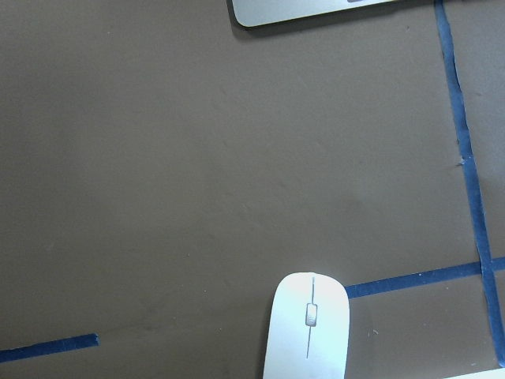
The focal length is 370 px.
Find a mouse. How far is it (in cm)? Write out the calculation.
Pixel: (308, 341)
Edges: (270, 324), (347, 331)
Size in pixels = sqrt((347 - 270)^2 + (331 - 324)^2) = 77 px
Actual size: about 5.5 cm
Distance from the camera = focal length * actual size / size in pixels = 370 * 5.5 / 77 = 26.4 cm
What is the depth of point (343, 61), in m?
0.282
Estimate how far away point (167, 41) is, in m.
0.283
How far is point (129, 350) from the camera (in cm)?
28.4
